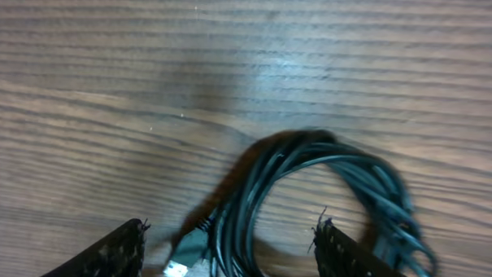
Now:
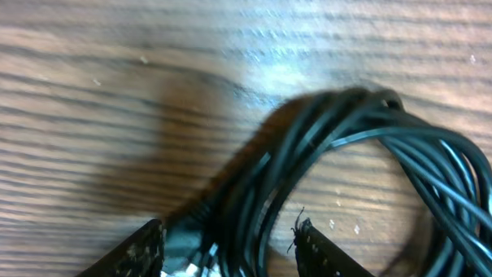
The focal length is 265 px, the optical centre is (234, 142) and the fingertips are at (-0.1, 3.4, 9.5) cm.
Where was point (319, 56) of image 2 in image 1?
[299, 116]
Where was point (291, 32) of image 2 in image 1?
[280, 100]
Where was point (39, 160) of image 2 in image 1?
[110, 176]
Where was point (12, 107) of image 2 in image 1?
[98, 142]
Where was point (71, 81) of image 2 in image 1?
[135, 127]
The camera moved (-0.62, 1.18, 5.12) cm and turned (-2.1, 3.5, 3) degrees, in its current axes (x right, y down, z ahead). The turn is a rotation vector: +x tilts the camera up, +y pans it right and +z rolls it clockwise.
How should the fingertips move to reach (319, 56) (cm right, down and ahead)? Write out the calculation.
Match in image 1: (299, 116)
Lens distortion: small
Without the rotation = (299, 116) rotated by (2.1, -3.5, -3) degrees = (281, 104)
Shift in y = 104 - 56 = 48 px
Pixels from centre = 104 - 142 = -38 px
Depth = (focal length * move down - pixels from centre * move ahead) / shift = (265 * 1.18 - (-38) * 5.12) / 48 = (312.7 - (-194.56)) / 48 = 507.26 / 48 = 10.6 cm
Right of the camera = (x - centre x) * depth / focal length = (319 - 234) * 10.6 / 265 = 3.4 cm
Down from the camera = (y - centre y) * depth / focal length = (56 - 142) * 10.6 / 265 = -3.4 cm
From the fingertips = (right, down, depth) - fingertips = (3.4, -3.4, 10.6) - (-0.1, 3.4, 9.5) = (3.5, -6.8, 1.1) cm
Would closing now pinch that exact spot? no
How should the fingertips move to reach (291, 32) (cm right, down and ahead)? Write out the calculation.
Match in image 1: (280, 100)
Lens distortion: small
Without the rotation = (280, 100) rotated by (2.1, -3.5, -3) degrees = (261, 88)
Shift in y = 88 - 32 = 56 px
Pixels from centre = 88 - 142 = -54 px
Depth = (focal length * move down - pixels from centre * move ahead) / shift = (265 * 1.18 - (-54) * 5.12) / 56 = (312.7 - (-276.48)) / 56 = 589.18 / 56 = 10.5 cm
Right of the camera = (x - centre x) * depth / focal length = (291 - 234) * 10.5 / 265 = 2.3 cm
Down from the camera = (y - centre y) * depth / focal length = (32 - 142) * 10.5 / 265 = -4.4 cm
From the fingertips = (right, down, depth) - fingertips = (2.3, -4.4, 10.5) - (-0.1, 3.4, 9.5) = (2.4, -7.8, 1.0) cm
Would closing now pinch that exact spot? no
